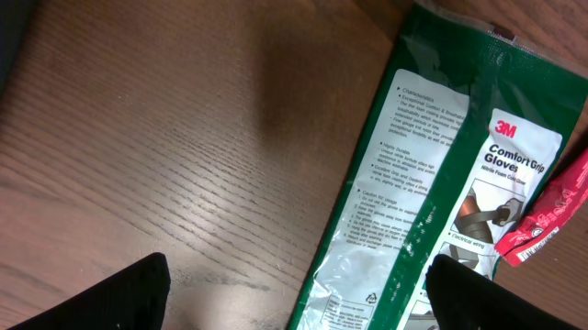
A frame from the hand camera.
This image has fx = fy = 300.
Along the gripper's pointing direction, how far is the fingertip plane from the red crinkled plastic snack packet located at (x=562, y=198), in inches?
3.9 in.

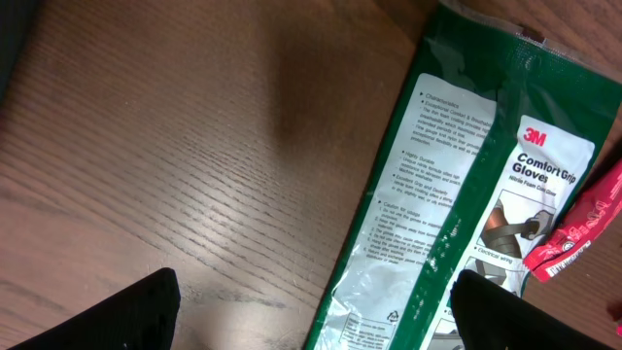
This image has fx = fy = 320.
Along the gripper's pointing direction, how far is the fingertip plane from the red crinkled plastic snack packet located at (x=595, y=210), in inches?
4.0 in.

